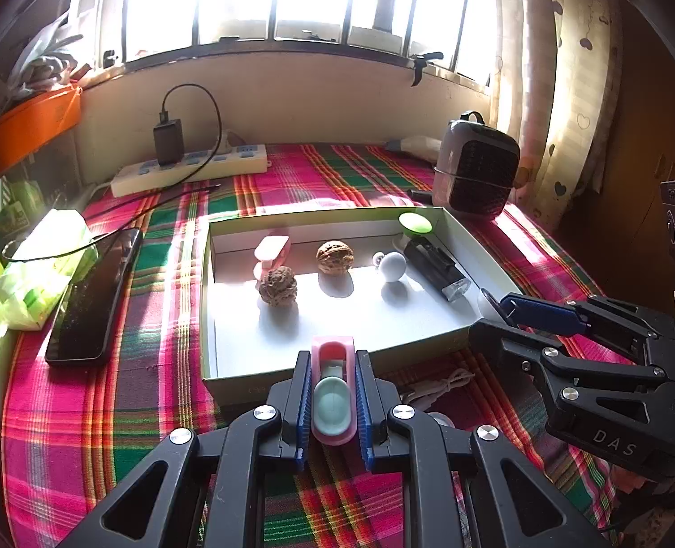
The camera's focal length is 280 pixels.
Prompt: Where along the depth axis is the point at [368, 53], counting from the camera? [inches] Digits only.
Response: 16.3

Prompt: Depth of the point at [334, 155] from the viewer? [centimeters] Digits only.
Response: 47.6

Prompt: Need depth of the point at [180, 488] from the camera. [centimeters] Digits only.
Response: 4.2

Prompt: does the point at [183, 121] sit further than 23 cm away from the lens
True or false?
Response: True

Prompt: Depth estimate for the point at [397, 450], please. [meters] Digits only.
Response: 0.064

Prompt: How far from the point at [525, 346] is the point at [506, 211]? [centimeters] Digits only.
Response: 40.5

